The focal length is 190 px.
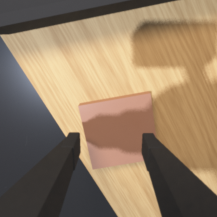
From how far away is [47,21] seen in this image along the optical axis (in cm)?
12.1

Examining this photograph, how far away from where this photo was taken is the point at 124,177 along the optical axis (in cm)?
16.7

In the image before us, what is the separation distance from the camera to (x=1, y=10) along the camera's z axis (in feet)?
0.422

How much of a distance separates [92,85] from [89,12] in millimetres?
52

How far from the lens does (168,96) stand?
148mm

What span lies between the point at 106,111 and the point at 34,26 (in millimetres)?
78

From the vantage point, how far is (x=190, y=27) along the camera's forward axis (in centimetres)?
13.4

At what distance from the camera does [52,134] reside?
0.514 feet

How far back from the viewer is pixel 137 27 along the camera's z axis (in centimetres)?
13.4

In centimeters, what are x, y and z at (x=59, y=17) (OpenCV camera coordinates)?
(-3.1, -5.7, 11.6)

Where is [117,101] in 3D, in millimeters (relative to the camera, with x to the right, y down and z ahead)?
(7, -6, 140)

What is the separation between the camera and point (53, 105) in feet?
0.491

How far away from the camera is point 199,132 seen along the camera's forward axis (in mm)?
156

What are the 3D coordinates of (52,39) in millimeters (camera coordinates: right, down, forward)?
(-41, -51, 136)
